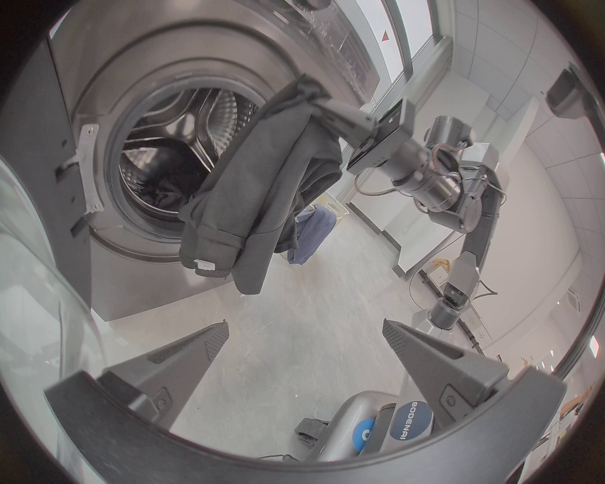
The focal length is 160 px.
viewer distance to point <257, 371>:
14.6 in
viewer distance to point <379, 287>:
47.9 in
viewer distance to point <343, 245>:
54.1 in
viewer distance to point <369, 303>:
38.0 in
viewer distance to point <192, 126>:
13.7 in
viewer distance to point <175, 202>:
14.4 in
